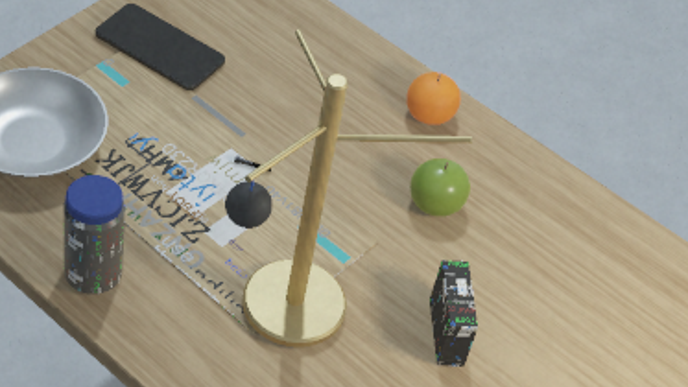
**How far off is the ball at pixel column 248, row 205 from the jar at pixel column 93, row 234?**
~0.8 ft

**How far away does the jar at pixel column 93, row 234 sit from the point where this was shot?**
The camera is 4.8 ft from the jar at pixel column 93, row 234.

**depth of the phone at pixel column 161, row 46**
Its depth is about 5.9 ft.

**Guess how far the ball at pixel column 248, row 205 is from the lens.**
Around 4.2 ft.

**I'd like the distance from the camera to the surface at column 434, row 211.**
The depth is 5.4 ft.

